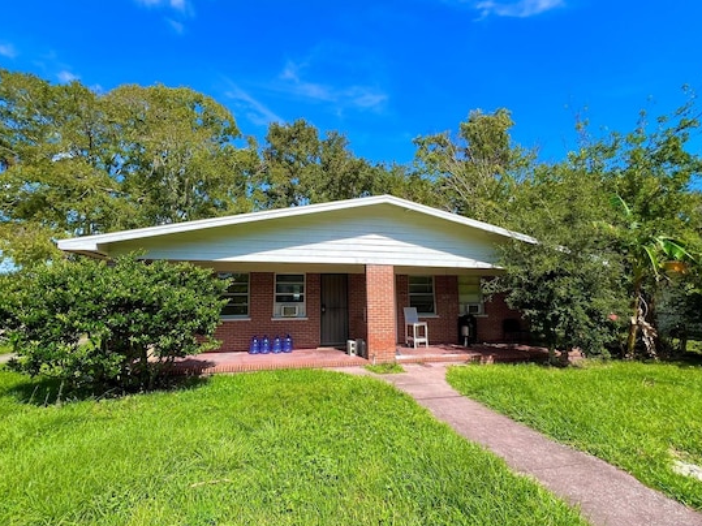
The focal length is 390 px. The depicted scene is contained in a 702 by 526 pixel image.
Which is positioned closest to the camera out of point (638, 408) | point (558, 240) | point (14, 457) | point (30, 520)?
point (30, 520)

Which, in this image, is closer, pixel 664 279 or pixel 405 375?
pixel 405 375

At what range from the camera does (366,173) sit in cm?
2594

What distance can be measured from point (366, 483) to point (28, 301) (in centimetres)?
553

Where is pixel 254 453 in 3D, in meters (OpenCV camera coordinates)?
(-1.02, 2.00, 4.15)

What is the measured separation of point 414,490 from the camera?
346 cm

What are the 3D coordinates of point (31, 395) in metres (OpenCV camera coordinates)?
(-5.31, 2.19, 6.43)

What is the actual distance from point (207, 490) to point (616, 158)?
14805 mm

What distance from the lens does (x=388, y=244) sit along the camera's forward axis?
10.1 m

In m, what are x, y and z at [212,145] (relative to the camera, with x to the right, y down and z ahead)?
(-8.30, -7.08, 22.96)

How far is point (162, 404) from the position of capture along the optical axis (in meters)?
6.00

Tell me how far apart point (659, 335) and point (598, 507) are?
34.2 ft

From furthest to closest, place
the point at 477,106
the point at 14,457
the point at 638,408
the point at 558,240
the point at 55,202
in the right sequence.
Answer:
the point at 477,106
the point at 55,202
the point at 558,240
the point at 638,408
the point at 14,457

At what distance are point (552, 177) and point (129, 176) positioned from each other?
22128 millimetres

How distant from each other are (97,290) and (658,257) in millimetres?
12332

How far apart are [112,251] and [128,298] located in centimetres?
320

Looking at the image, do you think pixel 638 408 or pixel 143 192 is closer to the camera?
pixel 638 408

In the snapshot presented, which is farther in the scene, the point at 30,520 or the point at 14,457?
the point at 14,457

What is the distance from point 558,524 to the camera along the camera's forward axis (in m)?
3.01

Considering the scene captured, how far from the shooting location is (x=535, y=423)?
214 inches

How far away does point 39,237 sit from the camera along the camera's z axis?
18328mm

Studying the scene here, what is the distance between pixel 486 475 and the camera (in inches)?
148

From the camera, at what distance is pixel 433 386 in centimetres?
764
